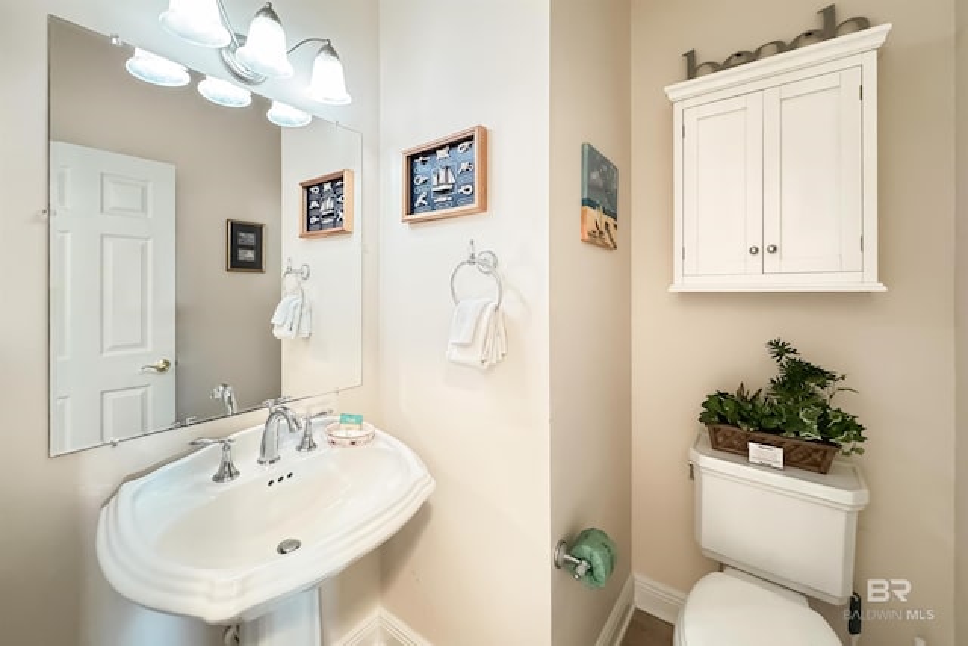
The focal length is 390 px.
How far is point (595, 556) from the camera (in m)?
1.091
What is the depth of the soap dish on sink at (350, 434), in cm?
118.3
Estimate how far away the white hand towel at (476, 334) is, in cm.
108.4
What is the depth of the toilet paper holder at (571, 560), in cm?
109.3
